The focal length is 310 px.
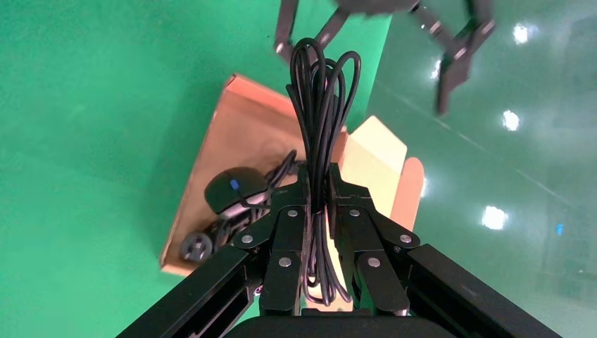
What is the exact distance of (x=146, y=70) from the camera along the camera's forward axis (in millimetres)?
366

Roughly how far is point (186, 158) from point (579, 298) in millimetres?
2586

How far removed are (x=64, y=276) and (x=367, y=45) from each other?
531mm

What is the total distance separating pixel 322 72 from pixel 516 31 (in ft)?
7.445

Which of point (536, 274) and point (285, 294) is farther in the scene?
point (536, 274)

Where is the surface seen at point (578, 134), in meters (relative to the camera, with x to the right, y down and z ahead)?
(1.835, -0.252, 2.008)

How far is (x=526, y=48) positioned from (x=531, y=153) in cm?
65.2

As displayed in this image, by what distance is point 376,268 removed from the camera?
8.7cm

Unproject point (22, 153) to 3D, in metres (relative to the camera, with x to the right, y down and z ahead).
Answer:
(-0.282, -0.020, 0.309)

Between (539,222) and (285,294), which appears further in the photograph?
(539,222)

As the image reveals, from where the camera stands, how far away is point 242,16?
1.389 ft

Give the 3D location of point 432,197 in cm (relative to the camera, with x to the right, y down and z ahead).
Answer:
(63.8, 12.1, 147.8)

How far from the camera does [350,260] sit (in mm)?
99

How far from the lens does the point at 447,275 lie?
86 mm

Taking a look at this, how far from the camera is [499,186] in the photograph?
67.24 inches

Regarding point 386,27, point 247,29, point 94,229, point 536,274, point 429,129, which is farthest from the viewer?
point 536,274

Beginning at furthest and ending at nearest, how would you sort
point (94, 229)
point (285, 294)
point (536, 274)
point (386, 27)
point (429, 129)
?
1. point (536, 274)
2. point (429, 129)
3. point (386, 27)
4. point (94, 229)
5. point (285, 294)

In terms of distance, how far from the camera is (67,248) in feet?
1.065

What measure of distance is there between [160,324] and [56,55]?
376 mm

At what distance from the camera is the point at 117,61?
0.352m

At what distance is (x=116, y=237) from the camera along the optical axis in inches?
13.65

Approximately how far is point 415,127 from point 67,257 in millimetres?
1410

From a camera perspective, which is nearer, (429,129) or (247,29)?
(247,29)
